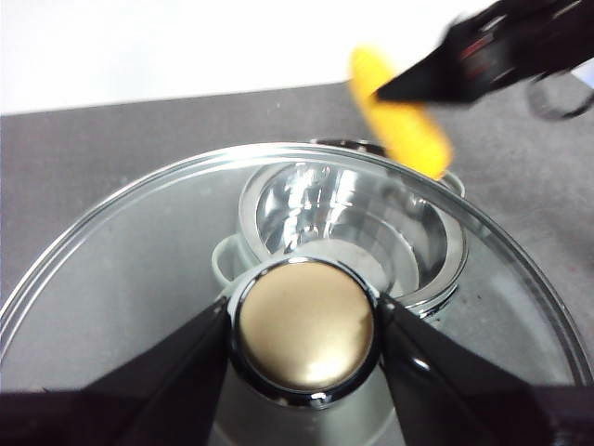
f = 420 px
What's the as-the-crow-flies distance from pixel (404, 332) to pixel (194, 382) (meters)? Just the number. 0.052
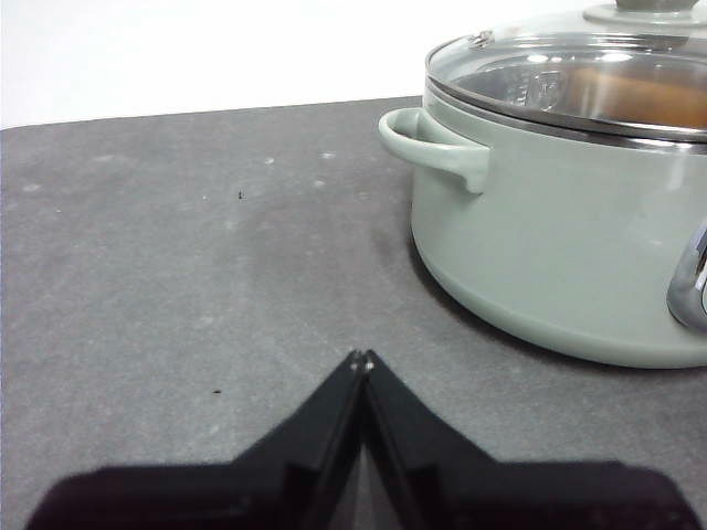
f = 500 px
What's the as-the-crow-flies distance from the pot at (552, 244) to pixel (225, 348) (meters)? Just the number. 0.198
